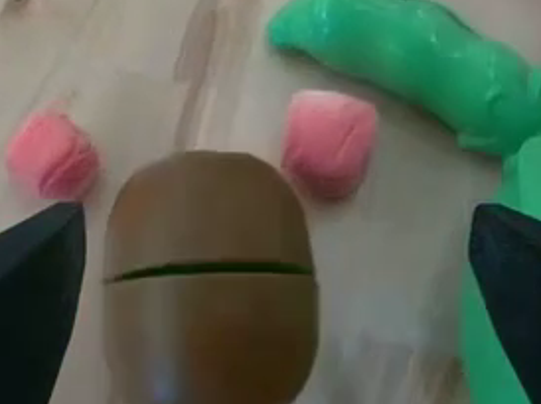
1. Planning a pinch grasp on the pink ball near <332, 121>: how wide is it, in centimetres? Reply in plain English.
Edge to edge, the pink ball near <332, 121> spans 2.8 centimetres.
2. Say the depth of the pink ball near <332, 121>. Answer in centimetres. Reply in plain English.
The distance between the lens and the pink ball near <332, 121> is 20.4 centimetres.
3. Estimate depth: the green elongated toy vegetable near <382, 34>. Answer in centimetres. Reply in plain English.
Measured from the camera, the green elongated toy vegetable near <382, 34> is 21.0 centimetres away.
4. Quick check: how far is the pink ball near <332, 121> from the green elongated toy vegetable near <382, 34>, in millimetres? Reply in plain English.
The actual distance between the pink ball near <332, 121> and the green elongated toy vegetable near <382, 34> is close to 34 millimetres.
